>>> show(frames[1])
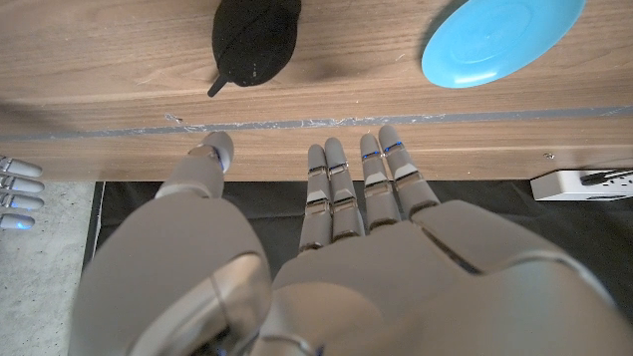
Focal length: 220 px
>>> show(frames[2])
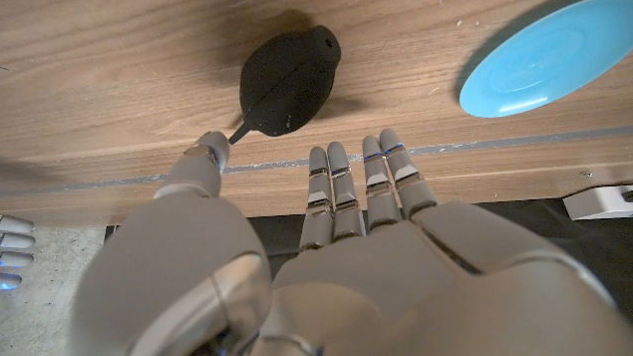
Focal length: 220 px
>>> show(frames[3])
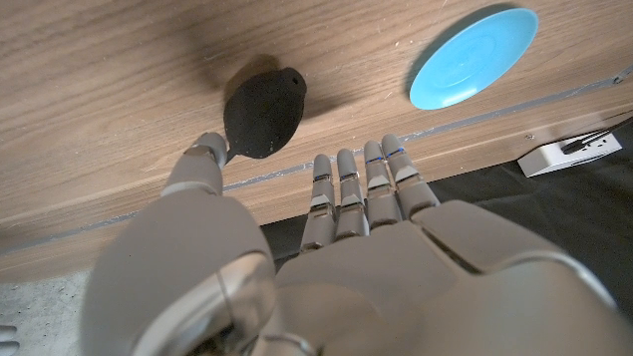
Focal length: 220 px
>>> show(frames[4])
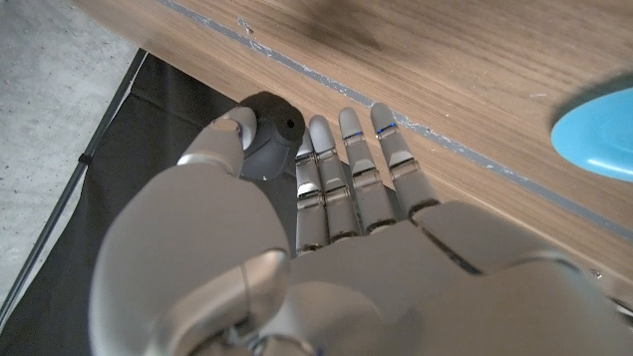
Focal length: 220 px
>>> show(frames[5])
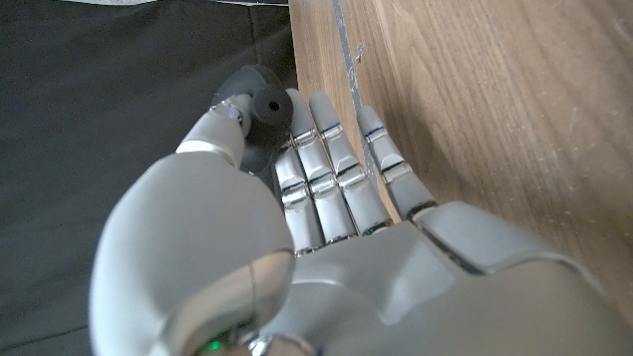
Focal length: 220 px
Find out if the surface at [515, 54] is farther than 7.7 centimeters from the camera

yes

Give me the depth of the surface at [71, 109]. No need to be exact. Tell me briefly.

Somewhere near 47 centimeters.

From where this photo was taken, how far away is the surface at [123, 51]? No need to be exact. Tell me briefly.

Approximately 54 centimeters.

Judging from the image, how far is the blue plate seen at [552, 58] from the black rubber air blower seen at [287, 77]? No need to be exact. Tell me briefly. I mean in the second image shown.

Estimated: 19 centimeters.

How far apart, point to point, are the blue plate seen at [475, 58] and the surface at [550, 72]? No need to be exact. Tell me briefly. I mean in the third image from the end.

Around 13 centimeters.

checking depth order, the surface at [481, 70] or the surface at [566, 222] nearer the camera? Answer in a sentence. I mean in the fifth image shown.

That would be the surface at [566, 222].

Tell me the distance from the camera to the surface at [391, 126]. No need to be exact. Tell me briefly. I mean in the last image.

About 23 centimeters from the camera.

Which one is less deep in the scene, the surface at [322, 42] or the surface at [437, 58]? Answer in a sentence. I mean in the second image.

The surface at [322, 42] is nearer.

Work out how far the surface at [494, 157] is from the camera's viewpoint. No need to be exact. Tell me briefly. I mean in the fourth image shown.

About 24 centimeters.

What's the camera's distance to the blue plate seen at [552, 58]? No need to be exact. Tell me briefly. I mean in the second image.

16 centimeters.

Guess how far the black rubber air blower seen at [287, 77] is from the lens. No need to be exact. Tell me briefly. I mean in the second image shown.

Maybe 12 centimeters.

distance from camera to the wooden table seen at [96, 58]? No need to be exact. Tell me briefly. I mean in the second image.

Roughly 15 centimeters.

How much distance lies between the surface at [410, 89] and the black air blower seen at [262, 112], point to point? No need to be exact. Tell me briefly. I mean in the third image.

Somewhere around 16 centimeters.

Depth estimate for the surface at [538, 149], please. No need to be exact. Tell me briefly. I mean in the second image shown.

About 29 centimeters from the camera.

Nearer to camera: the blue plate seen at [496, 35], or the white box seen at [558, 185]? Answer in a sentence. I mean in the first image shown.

The blue plate is closest.

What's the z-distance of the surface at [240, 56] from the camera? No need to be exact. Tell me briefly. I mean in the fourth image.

About 35 centimeters.

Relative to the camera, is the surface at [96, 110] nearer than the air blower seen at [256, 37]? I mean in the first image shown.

no

